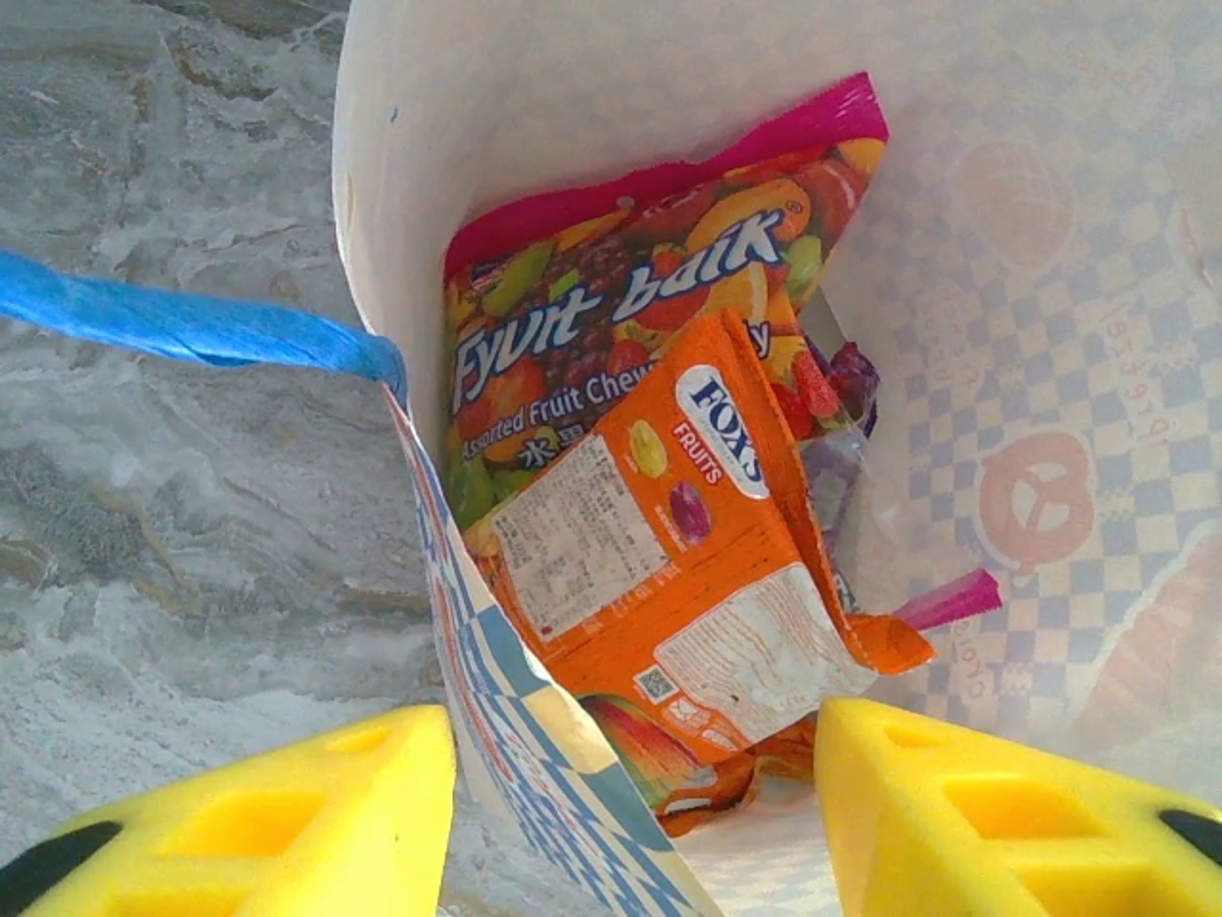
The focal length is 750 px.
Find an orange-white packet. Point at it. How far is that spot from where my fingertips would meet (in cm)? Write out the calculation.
Where the fingertips would meet: at (630, 741), depth ≈ 9.3 cm
Orange-white packet: at (669, 554), depth ≈ 23.0 cm
Ahead = object depth - fingertip depth = 23.0 - 9.3 = 13.7 cm
Right of the fingertips ≈ 1.4 cm
Down from the fingertips ≈ -0.6 cm
Distance = sqrt(ahead^2 + right^2 + down^2) = sqrt(13.7^2 + 1.4^2 + (-0.6)^2) = 13.8 cm
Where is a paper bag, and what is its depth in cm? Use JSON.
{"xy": [575, 98], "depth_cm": 28.7}
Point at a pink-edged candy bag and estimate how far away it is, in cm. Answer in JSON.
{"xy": [631, 287], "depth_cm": 27.3}
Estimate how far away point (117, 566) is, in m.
0.311
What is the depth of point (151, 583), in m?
0.313
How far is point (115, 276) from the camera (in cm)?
33.7
